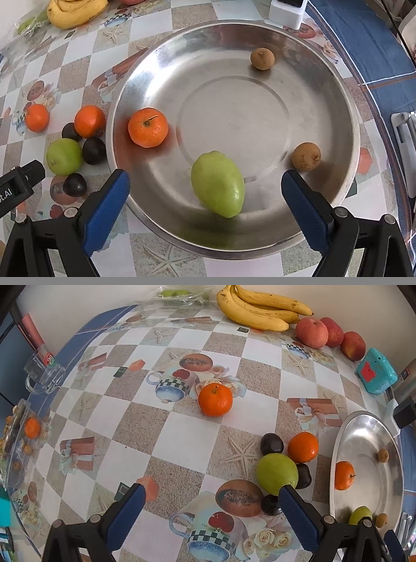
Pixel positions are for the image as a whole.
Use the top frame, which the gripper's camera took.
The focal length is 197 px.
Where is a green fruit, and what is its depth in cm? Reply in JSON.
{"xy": [218, 185], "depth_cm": 13.5}
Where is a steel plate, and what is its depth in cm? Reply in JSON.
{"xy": [237, 114], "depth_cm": 19.4}
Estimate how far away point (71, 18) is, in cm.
28.9
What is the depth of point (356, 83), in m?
0.19
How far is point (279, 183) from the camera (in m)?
0.16
